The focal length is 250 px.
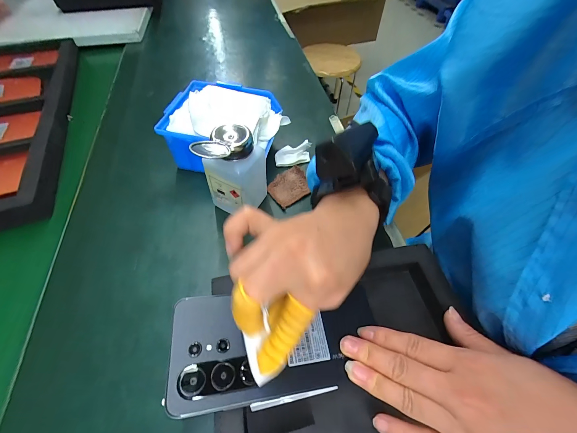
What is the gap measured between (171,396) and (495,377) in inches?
8.00

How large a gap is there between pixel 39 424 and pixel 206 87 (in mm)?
392

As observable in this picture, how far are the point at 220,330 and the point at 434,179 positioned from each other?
24.8 cm

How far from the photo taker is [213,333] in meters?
0.191

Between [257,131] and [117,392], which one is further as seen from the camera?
[257,131]

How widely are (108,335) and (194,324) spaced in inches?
3.73

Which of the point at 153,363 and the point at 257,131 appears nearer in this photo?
the point at 153,363

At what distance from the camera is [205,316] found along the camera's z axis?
195mm

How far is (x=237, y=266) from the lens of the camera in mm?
167

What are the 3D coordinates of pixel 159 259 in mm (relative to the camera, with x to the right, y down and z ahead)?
(-140, 46, 273)

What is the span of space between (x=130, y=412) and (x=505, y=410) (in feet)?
0.834

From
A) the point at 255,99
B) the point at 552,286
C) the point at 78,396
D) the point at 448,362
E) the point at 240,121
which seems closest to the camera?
the point at 552,286

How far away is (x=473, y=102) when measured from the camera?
0.655 feet

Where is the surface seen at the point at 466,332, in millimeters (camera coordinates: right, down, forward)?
(140, 91, 197)

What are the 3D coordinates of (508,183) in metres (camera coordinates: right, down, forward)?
(0.162, -0.024, 0.184)

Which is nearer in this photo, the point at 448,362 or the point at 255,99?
the point at 448,362

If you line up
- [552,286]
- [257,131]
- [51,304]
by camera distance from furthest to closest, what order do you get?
[257,131]
[51,304]
[552,286]

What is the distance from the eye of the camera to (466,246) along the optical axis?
212mm

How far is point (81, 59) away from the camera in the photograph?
577 mm

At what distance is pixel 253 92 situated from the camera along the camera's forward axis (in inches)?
14.21

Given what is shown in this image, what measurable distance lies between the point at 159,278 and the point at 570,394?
1.032 feet

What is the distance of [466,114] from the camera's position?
0.677 ft

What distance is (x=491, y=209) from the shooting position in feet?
0.606
